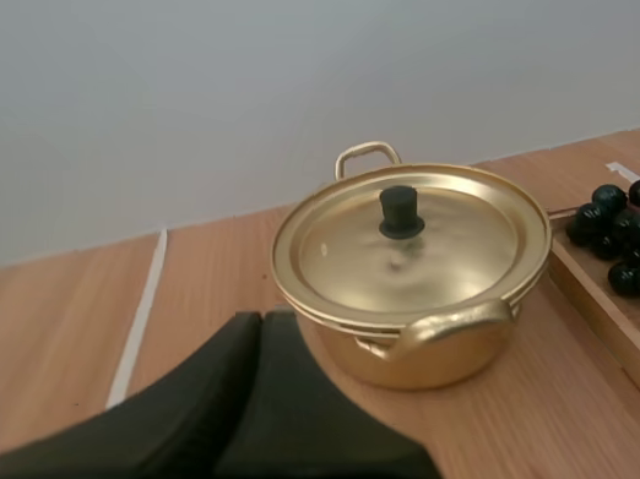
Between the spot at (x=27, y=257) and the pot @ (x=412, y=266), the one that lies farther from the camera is the spot at (x=27, y=257).
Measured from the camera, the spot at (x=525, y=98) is 47.3 cm away.
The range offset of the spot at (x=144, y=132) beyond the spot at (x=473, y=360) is 18.8 cm.
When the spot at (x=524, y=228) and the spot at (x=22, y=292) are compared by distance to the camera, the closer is the spot at (x=524, y=228).
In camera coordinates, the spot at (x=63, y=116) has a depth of 44.2 cm.
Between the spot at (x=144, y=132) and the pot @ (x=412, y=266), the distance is 31.4 cm.
